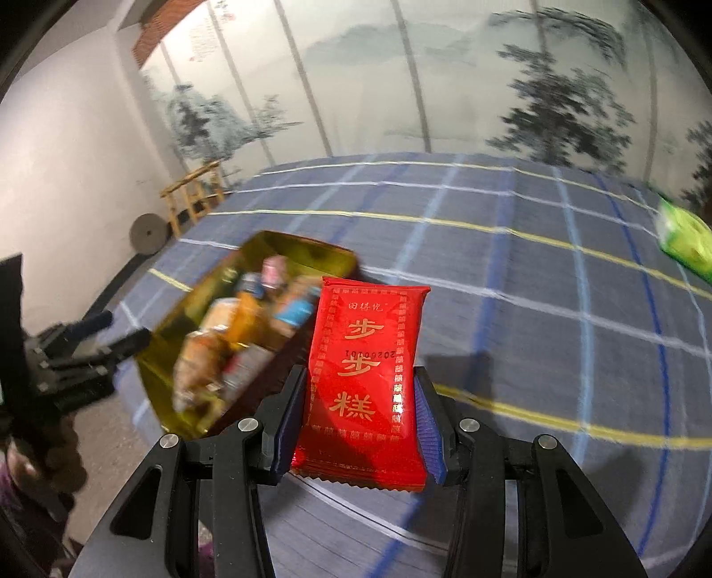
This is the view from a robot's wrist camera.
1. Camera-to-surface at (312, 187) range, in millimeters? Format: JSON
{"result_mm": 530}
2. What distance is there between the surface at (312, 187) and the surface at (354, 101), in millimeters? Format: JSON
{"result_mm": 741}
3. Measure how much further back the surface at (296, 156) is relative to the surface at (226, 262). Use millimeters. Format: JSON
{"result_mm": 1017}
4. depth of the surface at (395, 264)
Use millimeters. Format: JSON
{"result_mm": 303}
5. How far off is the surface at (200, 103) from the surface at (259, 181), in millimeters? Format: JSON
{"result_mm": 1328}
